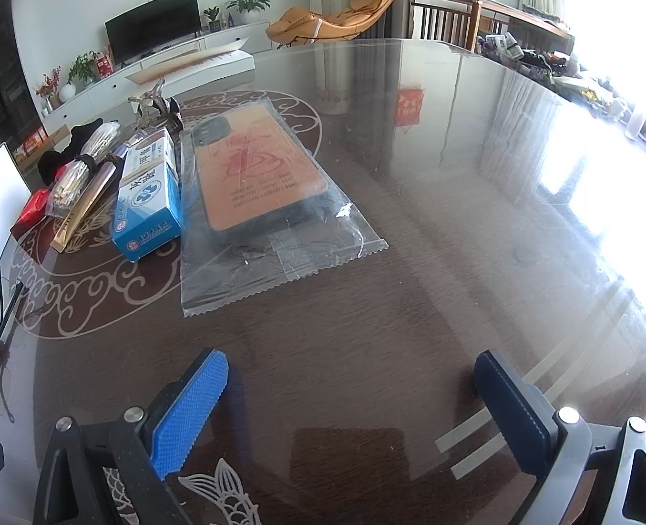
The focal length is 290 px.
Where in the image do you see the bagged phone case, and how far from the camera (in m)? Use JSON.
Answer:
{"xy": [258, 183], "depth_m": 0.168}

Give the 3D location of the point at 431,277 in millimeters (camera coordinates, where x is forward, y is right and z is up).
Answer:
(135, 52, -7)

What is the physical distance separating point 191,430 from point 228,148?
187 millimetres

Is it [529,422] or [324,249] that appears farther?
[324,249]

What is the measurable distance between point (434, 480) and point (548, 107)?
47.9 centimetres

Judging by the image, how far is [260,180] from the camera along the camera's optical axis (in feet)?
0.558

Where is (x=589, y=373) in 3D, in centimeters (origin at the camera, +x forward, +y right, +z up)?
(9.2, 13.1, -5.5)

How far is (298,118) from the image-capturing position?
0.247 meters

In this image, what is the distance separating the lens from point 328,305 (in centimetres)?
13.0

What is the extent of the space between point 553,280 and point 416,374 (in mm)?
99

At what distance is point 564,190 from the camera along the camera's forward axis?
0.567 feet

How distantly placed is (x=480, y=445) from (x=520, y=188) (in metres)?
0.177

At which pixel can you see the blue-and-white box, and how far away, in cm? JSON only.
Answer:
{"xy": [148, 198], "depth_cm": 15.0}

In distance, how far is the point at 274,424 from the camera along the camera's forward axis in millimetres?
100

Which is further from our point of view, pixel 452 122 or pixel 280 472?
pixel 452 122

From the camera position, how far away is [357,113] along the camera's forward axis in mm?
249

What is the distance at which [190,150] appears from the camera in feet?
0.683

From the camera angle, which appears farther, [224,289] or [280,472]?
[224,289]

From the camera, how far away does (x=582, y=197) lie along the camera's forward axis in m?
0.168

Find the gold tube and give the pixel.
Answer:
[87, 207]
